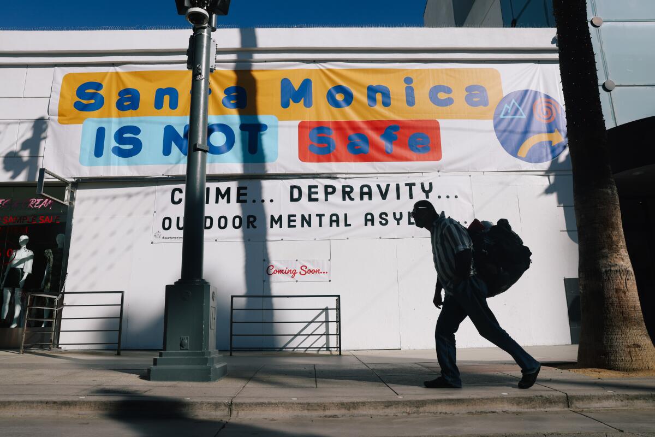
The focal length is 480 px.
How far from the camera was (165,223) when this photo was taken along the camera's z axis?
10500mm

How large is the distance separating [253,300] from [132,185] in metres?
3.79

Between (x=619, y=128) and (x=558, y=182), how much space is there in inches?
69.8

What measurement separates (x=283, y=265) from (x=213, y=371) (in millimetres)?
4969

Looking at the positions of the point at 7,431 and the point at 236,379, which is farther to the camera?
the point at 236,379

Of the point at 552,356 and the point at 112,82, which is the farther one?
the point at 112,82

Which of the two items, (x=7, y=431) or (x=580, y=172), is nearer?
(x=7, y=431)

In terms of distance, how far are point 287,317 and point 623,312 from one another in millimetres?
6213

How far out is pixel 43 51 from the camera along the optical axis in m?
11.2

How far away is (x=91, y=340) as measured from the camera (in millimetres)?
10055

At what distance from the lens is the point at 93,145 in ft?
35.6

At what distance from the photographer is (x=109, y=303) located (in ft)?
33.3

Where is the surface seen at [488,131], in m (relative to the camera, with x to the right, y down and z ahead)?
(3.70, -1.99, 11.02)

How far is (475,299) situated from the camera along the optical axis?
4695 millimetres

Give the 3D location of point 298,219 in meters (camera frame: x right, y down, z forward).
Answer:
(-0.63, 0.03, 10.45)

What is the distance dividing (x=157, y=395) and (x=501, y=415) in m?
3.09

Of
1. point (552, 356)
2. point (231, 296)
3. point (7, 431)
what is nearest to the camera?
point (7, 431)

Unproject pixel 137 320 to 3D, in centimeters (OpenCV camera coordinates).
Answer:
(-400, 215, 1009)

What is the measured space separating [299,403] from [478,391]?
1.76 meters

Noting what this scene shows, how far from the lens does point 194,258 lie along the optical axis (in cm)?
559

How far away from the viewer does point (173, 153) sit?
425 inches

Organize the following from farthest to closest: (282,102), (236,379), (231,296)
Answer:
(282,102) > (231,296) > (236,379)

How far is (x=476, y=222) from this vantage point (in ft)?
16.9
